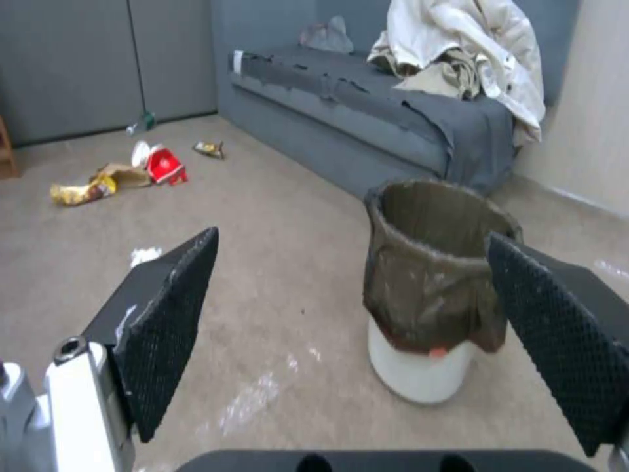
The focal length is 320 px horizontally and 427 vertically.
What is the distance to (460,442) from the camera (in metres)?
0.515

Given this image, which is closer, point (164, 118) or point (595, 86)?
point (595, 86)

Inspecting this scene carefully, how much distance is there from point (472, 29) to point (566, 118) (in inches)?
19.99

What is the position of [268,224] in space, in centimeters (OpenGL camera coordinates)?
(-14.1, 3.3, -99.9)

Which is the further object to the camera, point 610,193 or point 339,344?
point 610,193

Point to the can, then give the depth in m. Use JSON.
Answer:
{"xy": [430, 295], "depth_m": 0.465}

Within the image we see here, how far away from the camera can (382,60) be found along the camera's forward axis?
1314 millimetres

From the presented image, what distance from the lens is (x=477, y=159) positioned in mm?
965

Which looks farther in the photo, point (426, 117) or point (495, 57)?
point (495, 57)

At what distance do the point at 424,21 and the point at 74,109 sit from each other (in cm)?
154.0

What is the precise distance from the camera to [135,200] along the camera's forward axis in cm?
106.0

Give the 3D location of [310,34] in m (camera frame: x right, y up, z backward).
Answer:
(-0.015, 0.827, -1.721)

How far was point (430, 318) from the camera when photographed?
476 millimetres

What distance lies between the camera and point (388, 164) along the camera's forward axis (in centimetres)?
102.6

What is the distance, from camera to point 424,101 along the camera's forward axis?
964 millimetres

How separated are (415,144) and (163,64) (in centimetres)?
133.0

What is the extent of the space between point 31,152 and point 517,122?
1874mm

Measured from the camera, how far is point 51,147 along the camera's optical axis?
1354 millimetres
